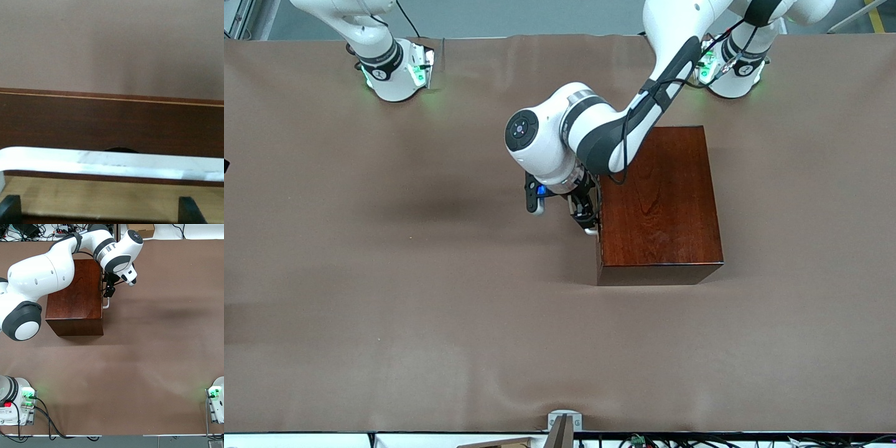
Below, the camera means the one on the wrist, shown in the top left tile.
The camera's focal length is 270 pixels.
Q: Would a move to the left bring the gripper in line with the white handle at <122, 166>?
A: no
